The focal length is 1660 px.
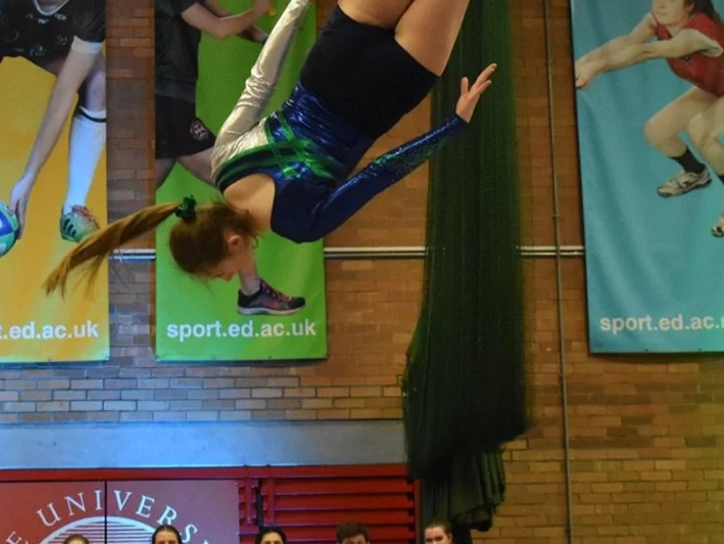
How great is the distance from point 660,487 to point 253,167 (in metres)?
5.89

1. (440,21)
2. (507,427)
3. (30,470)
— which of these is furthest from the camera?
(30,470)

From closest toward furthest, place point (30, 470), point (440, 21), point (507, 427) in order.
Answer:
point (440, 21) < point (507, 427) < point (30, 470)

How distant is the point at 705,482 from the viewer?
412 inches

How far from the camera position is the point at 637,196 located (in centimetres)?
1051

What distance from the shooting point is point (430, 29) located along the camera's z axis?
17.4 feet

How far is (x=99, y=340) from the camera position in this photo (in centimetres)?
999

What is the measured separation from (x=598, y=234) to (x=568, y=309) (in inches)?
20.1

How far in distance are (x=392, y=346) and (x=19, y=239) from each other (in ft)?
7.84

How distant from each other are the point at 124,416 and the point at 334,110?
201 inches

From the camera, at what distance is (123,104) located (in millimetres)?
10308

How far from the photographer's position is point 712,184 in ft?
34.5

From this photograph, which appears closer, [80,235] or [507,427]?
[507,427]

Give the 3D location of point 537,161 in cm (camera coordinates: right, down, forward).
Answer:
(112, -71, 1061)

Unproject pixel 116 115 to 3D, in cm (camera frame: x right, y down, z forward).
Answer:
(-154, -98, 1030)

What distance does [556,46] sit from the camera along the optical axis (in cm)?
1071

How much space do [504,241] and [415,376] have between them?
4.41ft

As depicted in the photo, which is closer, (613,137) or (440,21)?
(440,21)

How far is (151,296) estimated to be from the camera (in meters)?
10.2

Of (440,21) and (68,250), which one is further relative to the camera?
(68,250)

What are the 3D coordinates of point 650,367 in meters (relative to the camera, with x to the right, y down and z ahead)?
(1.80, 0.59, 10.52)

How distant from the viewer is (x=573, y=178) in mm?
10617

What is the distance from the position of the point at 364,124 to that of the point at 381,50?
246 mm
